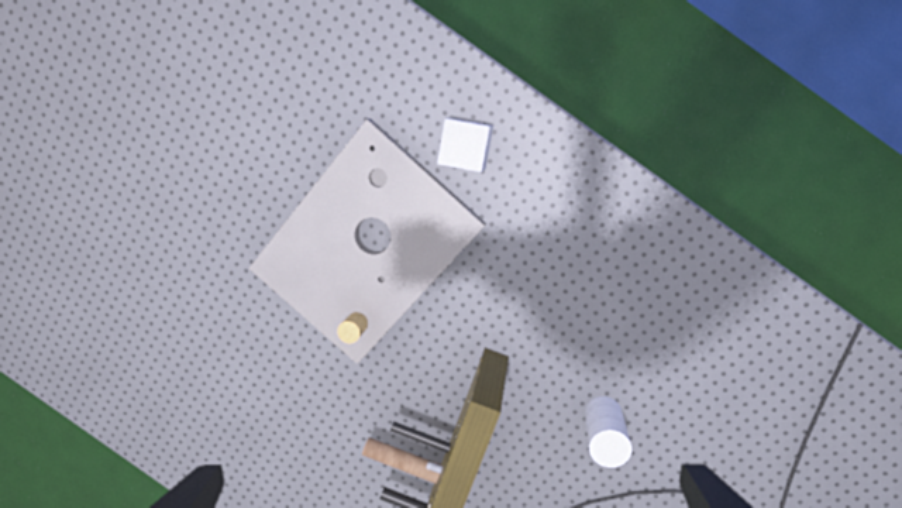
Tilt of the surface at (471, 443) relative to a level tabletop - 0°
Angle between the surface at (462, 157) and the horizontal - 0°
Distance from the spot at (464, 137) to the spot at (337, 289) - 0.170 metres
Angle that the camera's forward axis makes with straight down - 16°
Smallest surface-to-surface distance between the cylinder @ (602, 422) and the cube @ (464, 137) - 0.214 metres
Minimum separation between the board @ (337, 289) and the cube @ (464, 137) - 0.015 metres
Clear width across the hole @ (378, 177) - 0.015 metres
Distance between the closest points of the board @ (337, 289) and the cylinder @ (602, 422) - 0.167 metres
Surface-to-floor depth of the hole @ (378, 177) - 0.006 metres
